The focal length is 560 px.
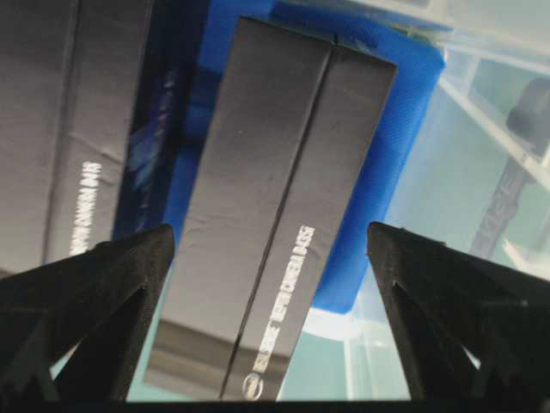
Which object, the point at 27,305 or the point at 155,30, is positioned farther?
the point at 155,30

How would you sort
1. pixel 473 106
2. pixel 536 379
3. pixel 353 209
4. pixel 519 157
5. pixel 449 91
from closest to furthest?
pixel 536 379
pixel 519 157
pixel 473 106
pixel 449 91
pixel 353 209

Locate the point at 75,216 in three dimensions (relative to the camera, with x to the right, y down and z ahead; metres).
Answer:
(-0.071, 0.000, 0.203)

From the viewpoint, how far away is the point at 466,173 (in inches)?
7.75

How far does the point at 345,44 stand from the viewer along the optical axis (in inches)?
7.65

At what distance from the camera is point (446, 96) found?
0.788 ft

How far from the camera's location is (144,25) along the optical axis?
18.1cm

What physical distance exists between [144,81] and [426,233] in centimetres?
12.3

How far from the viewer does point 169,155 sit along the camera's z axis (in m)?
0.266

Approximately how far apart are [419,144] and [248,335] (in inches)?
4.74

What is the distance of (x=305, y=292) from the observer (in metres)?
0.206

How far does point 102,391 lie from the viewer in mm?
117

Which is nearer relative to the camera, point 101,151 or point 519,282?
point 519,282

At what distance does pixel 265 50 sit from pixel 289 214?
0.186 feet

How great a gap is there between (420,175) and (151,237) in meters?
0.144

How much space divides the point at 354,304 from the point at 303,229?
0.109m

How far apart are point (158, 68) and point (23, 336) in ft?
0.468

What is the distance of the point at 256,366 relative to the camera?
0.710ft

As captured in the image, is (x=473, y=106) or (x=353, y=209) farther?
(x=353, y=209)

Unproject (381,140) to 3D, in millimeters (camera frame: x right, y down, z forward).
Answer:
(52, -35, 264)

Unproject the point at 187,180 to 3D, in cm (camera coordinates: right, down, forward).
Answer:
(-4.3, -1.8, 28.7)

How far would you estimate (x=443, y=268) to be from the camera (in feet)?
0.371

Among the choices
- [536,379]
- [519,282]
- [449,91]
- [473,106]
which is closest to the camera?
[536,379]
